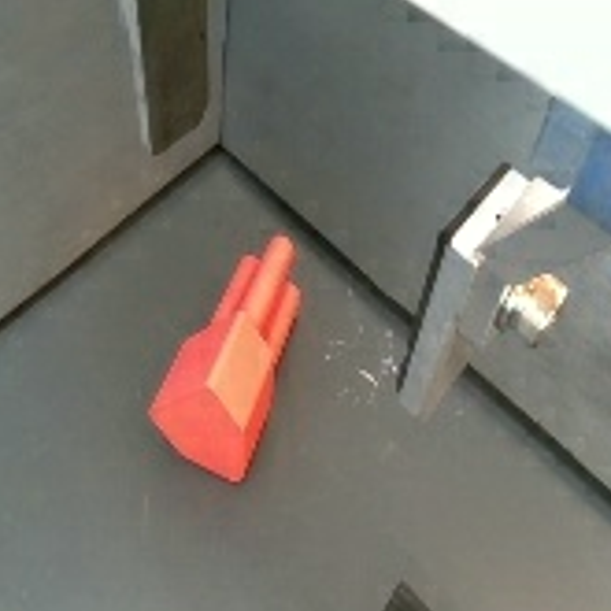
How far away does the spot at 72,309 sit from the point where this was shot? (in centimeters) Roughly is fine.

Looks like 35 cm.

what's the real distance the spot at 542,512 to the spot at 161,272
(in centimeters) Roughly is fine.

Roughly 25 cm in a straight line.

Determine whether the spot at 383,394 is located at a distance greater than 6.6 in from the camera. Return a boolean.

True

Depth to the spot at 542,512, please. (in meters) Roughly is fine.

0.31 m, roughly.

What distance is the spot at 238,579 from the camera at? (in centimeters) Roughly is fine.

Roughly 28 cm.

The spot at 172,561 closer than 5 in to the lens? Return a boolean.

False

